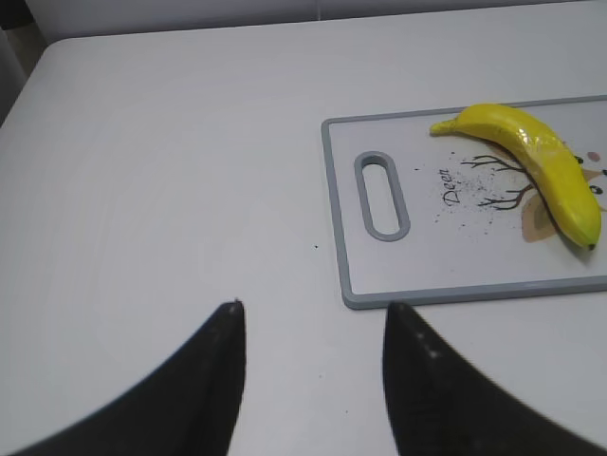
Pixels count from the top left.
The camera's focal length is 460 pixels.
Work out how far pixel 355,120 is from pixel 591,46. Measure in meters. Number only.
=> 0.325
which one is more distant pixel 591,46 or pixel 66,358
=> pixel 591,46
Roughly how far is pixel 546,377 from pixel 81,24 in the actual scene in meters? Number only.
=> 0.697
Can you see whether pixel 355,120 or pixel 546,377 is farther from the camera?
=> pixel 355,120
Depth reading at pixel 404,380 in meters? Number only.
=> 0.098
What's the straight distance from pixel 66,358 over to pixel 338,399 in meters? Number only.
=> 0.208
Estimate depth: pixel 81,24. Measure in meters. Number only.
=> 0.657
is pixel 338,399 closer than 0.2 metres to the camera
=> No.
